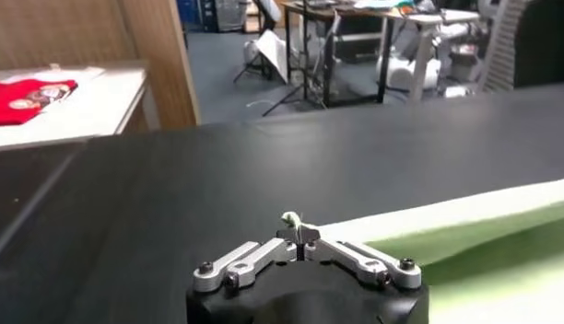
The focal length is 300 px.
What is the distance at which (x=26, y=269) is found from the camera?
11.38 inches

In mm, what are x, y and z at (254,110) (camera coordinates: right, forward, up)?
(-234, 2618, 441)

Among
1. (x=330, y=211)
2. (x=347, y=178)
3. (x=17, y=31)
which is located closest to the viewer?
(x=330, y=211)

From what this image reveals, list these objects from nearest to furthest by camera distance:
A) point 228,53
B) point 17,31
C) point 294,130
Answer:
point 294,130, point 17,31, point 228,53

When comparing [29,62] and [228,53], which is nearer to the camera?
[29,62]

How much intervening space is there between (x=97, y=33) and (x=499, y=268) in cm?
135.4

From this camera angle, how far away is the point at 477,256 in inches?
10.73

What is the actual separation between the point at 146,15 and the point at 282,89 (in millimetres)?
2115

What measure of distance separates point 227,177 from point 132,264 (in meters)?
0.155

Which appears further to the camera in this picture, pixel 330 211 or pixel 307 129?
pixel 307 129

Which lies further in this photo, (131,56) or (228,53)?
(228,53)

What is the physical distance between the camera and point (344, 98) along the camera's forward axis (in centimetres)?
272.6

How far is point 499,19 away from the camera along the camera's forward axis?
51.70 inches

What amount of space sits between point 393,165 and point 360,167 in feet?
0.150

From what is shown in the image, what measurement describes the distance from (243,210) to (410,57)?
9.398ft

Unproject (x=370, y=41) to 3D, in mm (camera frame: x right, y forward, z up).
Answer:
(1094, 3729, 1492)

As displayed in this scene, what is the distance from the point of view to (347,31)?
3.712 metres

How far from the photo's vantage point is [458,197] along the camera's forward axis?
35.1 cm

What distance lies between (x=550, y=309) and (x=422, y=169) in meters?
0.201

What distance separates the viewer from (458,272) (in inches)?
10.22

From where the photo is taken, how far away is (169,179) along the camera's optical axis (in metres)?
0.406

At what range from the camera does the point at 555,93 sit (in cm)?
59.9

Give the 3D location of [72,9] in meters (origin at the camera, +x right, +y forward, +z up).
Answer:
(-0.734, 1.056, 0.533)
